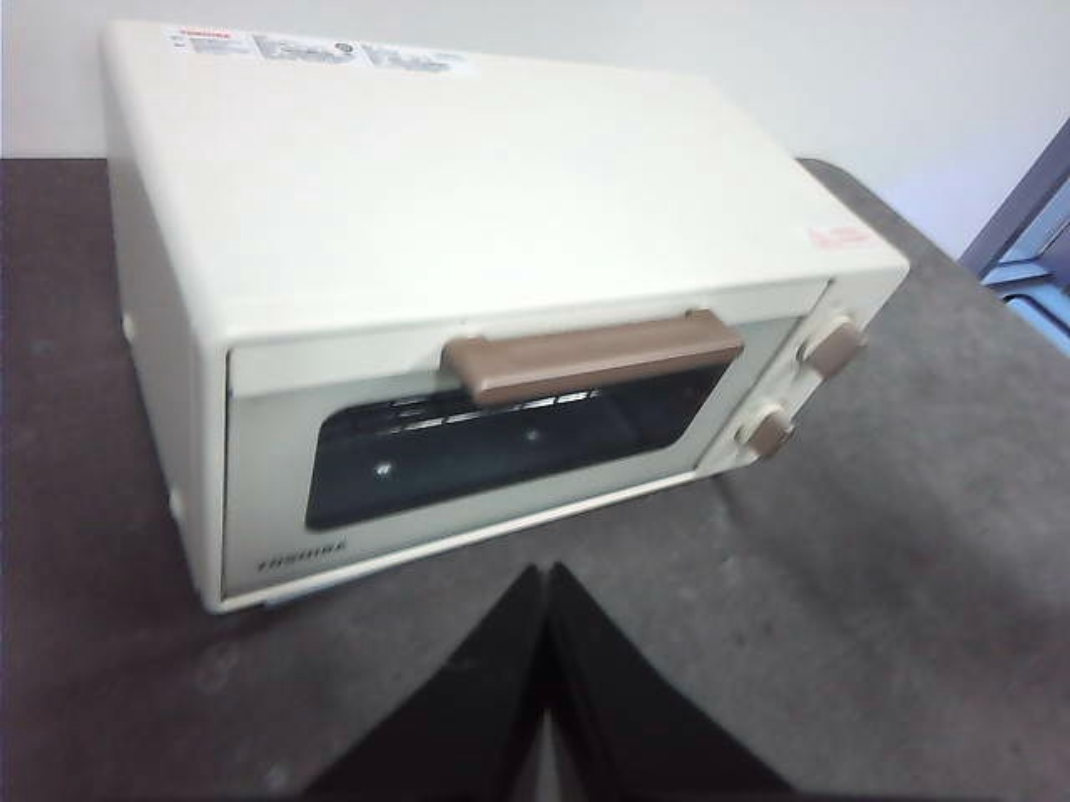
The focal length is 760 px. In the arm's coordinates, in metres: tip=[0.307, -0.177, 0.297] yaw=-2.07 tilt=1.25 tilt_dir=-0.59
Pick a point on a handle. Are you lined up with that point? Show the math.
Handle: pixel (504, 371)
Where the gripper would land if lowered straight down: below the picture
Offset right in the picture ≈ 0.002 m
Offset up in the picture ≈ 0.141 m
Picture right, in the arm's axes = (cos(yaw), sin(yaw)) = (cos(-2.07), sin(-2.07)) = (-0.479, -0.878)
Picture up, in the arm's axes = (-sin(yaw), cos(yaw)) = (0.878, -0.479)
Move = offset right × picture right + offset up × picture up = 0.002 × (-0.479, -0.878) + 0.141 × (0.878, -0.479) = (0.123, -0.069) m
New position = tip + move = (0.307, -0.177) + (0.123, -0.069) = (0.430, -0.246) m
Distance to move = √(0.123² + (-0.069)²) = 0.141 m
Lined up (within 0.02 m)? 0.141 ≥ 0.02, so no
